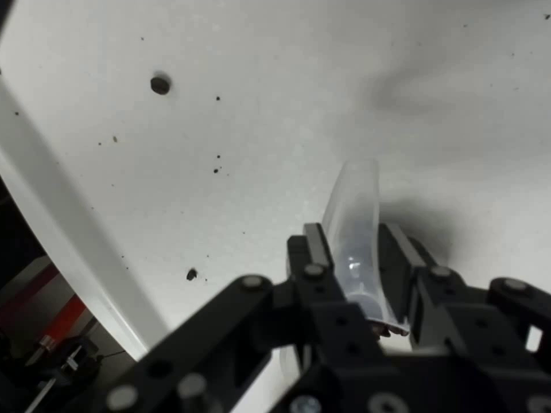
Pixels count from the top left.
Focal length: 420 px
Is it the point at x=47, y=351 or the point at x=80, y=43 that's farther from the camera?
a) the point at x=80, y=43
b) the point at x=47, y=351
b
The point at x=178, y=255 — depth?
a) 0.168 m
b) 0.090 m
c) 0.048 m
d) 0.314 m
d
What distance is the point at x=72, y=132 from the camera at?
a) 1.225 m
b) 0.745 m
c) 0.453 m
d) 0.276 m
d
Quick one: the point at x=369, y=148 or the point at x=101, y=192, which is farther out from the camera?
a) the point at x=101, y=192
b) the point at x=369, y=148
a
The point at x=368, y=24 — depth?
a) 0.107 m
b) 0.196 m
b
